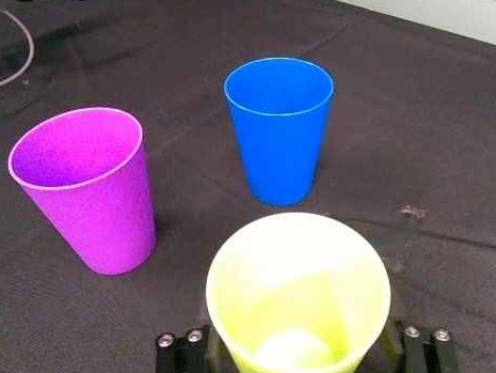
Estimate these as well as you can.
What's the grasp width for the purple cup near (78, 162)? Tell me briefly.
5.9 cm, roughly.
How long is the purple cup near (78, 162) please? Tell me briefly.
9.0 cm end to end.
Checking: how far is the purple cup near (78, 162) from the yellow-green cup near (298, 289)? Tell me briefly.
The distance is about 14.8 cm.
